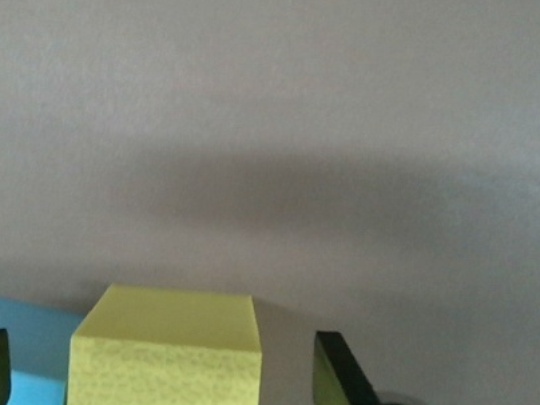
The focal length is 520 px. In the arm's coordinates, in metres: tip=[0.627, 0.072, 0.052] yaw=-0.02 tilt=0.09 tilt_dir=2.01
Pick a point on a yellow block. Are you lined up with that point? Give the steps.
Yellow block: pixel (165, 373)
Where the gripper would land: (161, 364)
Gap right in the image ≈ 0.001 m
Gap up in the image ≈ -0.001 m
Image right, in the arm's axes = (cos(yaw), sin(yaw)) = (cos(-0.02), sin(-0.02)) = (1.000, -0.020)
Image up, in the arm's axes = (-sin(yaw), cos(yaw)) = (0.020, 1.000)
Move = gap right × image right + gap up × image up = 0.001 × (1.000, -0.020) + (-0.001) × (0.020, 1.000) = (0.001, -0.001) m
Target = tip + move = (0.627, 0.072) + (0.001, -0.001) = (0.628, 0.071) m
Distance to move = √(0.001² + (-0.001)²) = 0.001 m
Lined up (within 0.02 m)? 0.001 < 0.02, so yes
